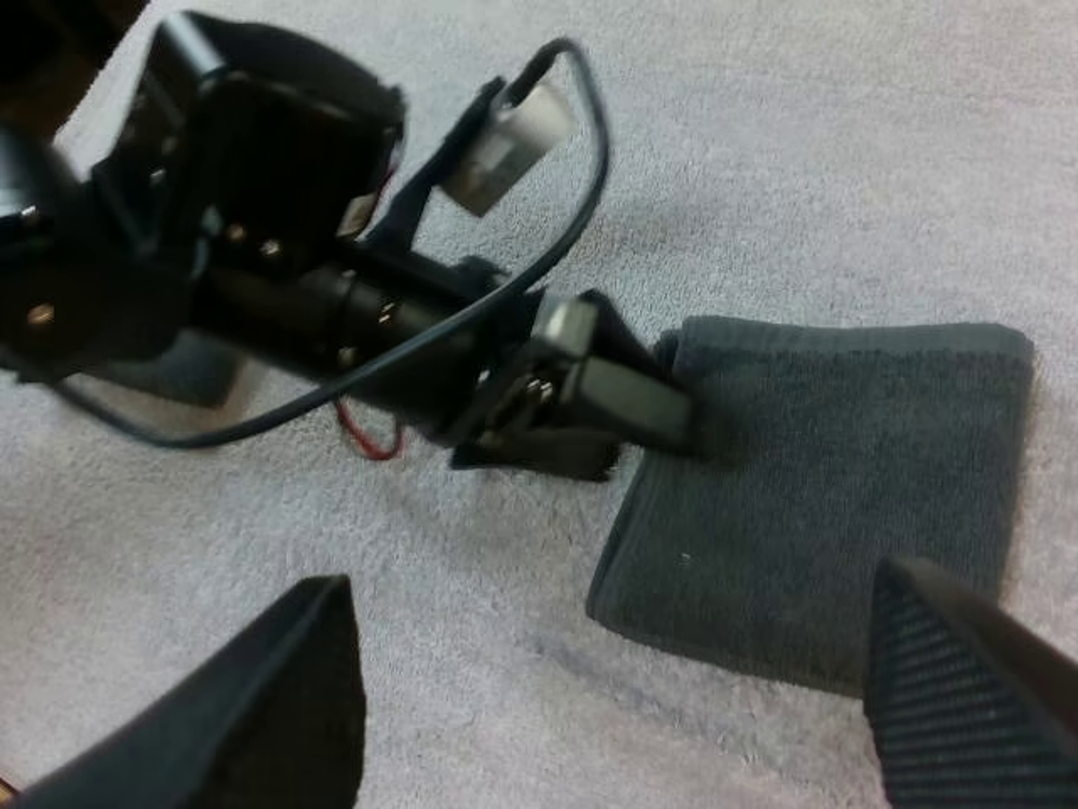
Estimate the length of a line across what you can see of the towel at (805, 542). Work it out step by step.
True size ≈ 15.1 cm
Edges: (776, 679), (851, 328)
Size in the image = √((851 - 776)² + (679 - 328)²) = 359 px
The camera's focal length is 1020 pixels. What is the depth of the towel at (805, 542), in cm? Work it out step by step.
Depth = focal length × true size / size in the image = 1020 × 15.1 / 359 = 42.9 cm
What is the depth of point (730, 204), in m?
0.485
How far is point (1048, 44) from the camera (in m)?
0.463
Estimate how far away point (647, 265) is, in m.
0.486
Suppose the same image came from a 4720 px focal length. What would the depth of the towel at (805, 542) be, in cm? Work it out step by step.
Depth = focal length × true size / size in the image = 4720 × 15.1 / 359 = 198.5 cm
